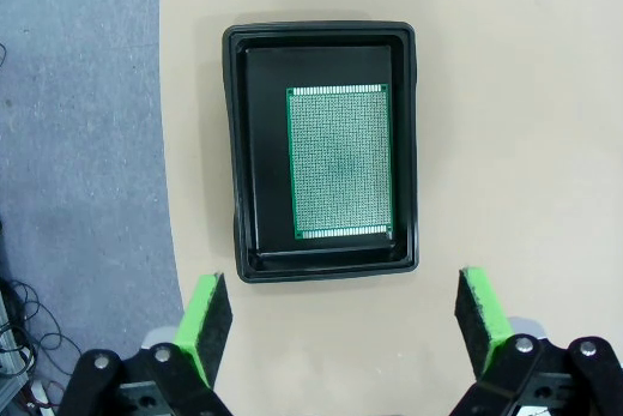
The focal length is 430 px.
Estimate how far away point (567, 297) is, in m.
0.385
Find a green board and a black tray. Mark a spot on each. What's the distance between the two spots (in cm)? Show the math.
Green board: at (338, 125), depth ~ 33.5 cm
Black tray: at (268, 59), depth ~ 32.4 cm
Difference in the image plane ~ 7.3 cm
Depth difference = 33.5 - 32.4 = 1.1 cm
Straight-line distance = sqrt(difference in the image plane**2 + depth difference**2) = sqrt(7.3**2 + 1.1**2) = 7.4 cm
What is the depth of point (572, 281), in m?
0.384
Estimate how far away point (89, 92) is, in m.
1.106
